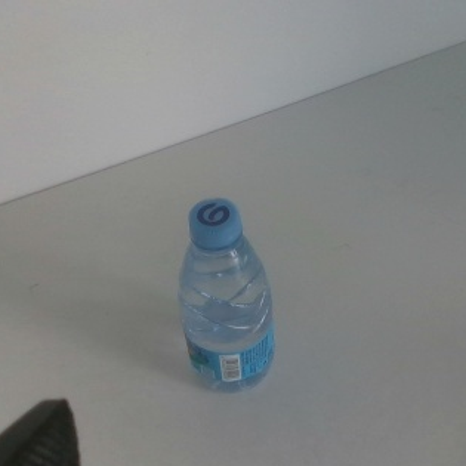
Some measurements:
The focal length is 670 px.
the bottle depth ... 43.1 centimetres
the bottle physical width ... 6.1 centimetres
